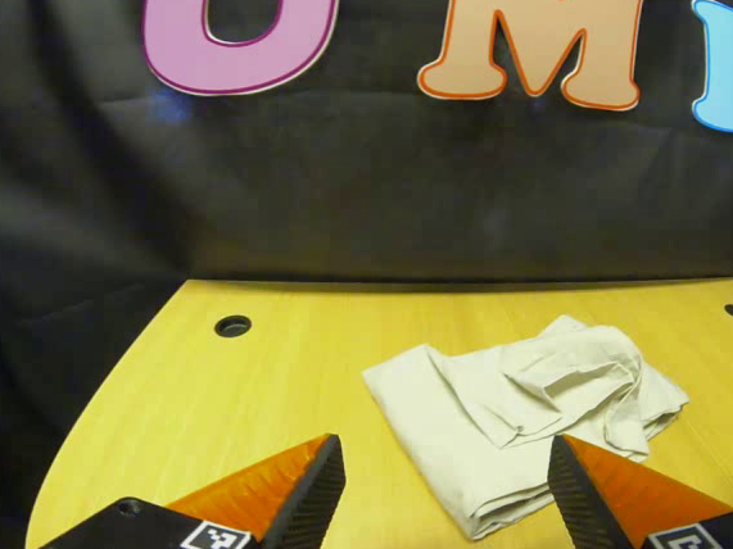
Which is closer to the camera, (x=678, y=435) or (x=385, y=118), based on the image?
(x=678, y=435)

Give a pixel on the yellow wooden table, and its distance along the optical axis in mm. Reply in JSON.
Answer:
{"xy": [274, 402], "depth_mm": 431}

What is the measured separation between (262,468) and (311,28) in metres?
0.47

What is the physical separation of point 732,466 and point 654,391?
14.7 centimetres

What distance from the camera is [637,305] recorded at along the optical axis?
0.55 metres

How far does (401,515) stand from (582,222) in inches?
19.78

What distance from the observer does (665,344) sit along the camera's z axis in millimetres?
459

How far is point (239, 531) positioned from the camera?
0.08 m

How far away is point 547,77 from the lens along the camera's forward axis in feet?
1.37

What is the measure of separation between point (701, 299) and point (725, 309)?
5.3 centimetres

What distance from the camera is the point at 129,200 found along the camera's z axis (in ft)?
1.74

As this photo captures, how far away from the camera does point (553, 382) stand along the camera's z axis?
1.077 ft

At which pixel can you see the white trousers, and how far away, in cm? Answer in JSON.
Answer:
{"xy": [517, 408], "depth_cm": 33.5}

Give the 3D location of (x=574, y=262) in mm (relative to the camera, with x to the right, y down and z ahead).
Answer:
(323, -21, 583)

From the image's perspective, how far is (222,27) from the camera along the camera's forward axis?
1.262ft

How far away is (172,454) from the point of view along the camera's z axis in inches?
14.17

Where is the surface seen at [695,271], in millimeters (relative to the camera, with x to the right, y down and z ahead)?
(610, -5, 591)

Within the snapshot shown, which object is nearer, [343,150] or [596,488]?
[596,488]

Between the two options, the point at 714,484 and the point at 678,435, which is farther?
the point at 678,435
